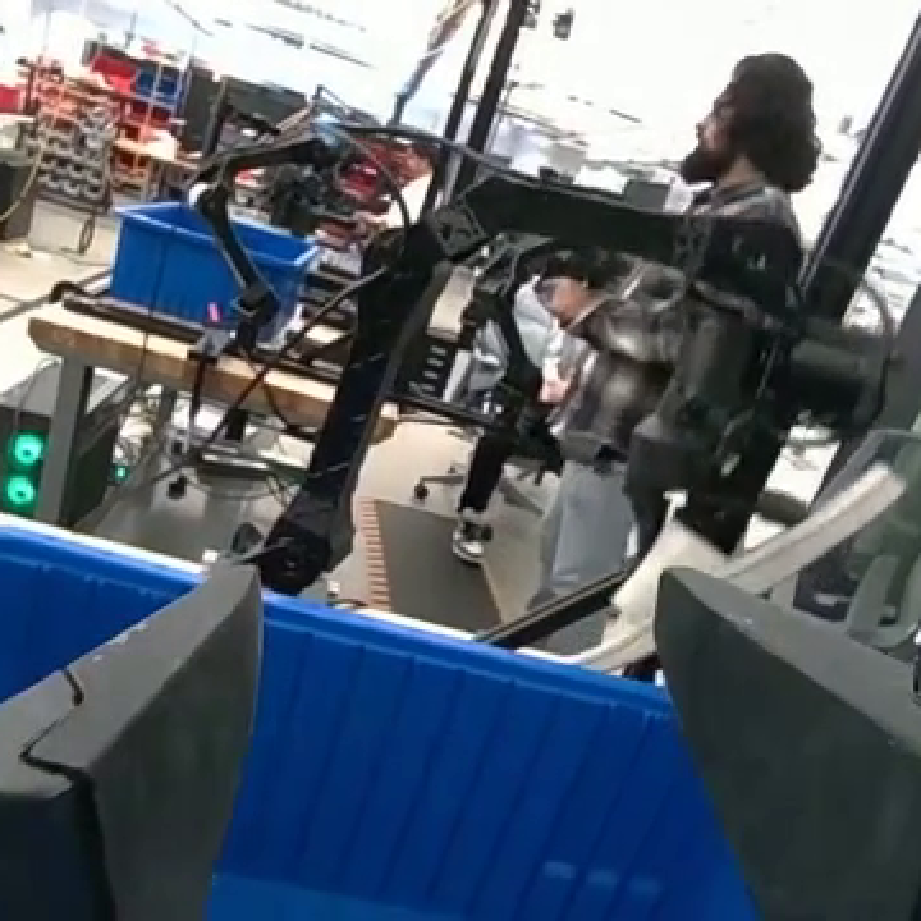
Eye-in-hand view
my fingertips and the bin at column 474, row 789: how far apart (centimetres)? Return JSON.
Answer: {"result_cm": 45.0}
